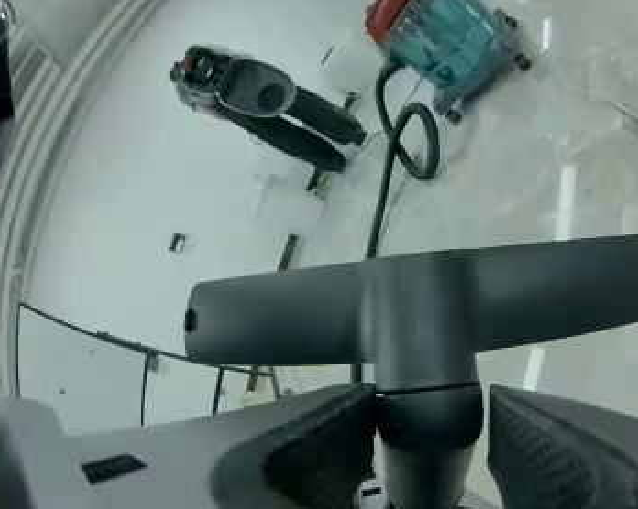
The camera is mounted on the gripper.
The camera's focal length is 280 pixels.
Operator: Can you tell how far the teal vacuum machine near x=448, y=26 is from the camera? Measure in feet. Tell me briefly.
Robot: The teal vacuum machine near x=448, y=26 sits about 1.9 feet away.
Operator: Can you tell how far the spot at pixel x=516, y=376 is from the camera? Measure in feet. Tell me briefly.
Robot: The spot at pixel x=516, y=376 sits about 1.2 feet away.
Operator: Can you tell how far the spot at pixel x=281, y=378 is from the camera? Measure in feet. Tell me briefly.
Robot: The spot at pixel x=281, y=378 sits about 6.1 feet away.
